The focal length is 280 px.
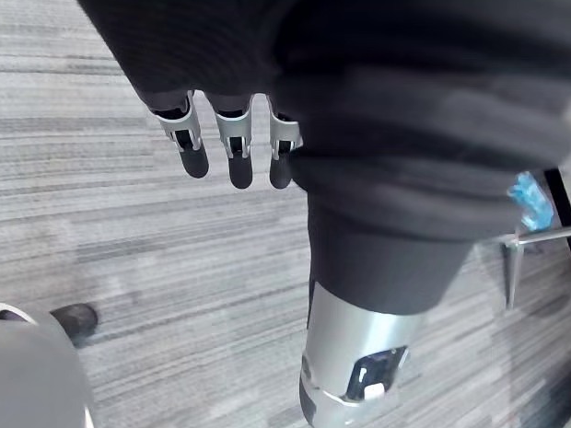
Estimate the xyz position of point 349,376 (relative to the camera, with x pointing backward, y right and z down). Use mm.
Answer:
(-90, 21, 54)

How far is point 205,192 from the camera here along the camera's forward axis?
2.008 ft

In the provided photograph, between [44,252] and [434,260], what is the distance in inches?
24.45

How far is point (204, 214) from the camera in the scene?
1.972 ft

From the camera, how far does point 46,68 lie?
1.794ft

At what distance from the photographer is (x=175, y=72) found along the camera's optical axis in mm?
73

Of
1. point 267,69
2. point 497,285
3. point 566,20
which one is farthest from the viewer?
point 497,285

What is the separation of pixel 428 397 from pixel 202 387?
0.612 metres

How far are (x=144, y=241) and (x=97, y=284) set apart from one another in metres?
0.106

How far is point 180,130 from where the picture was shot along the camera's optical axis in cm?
13.7

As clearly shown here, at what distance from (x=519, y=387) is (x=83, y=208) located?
1.331 meters

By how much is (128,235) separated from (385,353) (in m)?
0.563

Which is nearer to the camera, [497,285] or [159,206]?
[159,206]

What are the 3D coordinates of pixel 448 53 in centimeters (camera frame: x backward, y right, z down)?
(-4.1, 2.4, -2.4)

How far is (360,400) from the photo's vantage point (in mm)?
94

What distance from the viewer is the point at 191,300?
1.832 ft

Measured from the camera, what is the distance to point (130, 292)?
1.717ft

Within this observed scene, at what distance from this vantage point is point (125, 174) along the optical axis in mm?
560

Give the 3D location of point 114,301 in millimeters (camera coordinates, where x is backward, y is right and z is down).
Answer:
(-511, -313, 161)

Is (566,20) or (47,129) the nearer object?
(566,20)

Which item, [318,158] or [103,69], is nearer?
[318,158]

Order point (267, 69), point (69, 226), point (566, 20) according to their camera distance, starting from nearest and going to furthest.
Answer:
point (566, 20), point (267, 69), point (69, 226)

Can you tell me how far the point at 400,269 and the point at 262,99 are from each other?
72.7 cm
